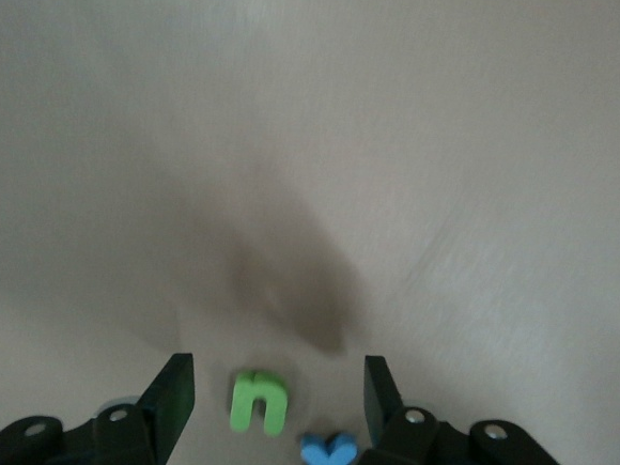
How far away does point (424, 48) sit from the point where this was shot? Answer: 6.2 inches
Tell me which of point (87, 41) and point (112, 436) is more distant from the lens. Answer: point (87, 41)
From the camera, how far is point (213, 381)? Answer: 7.0 inches
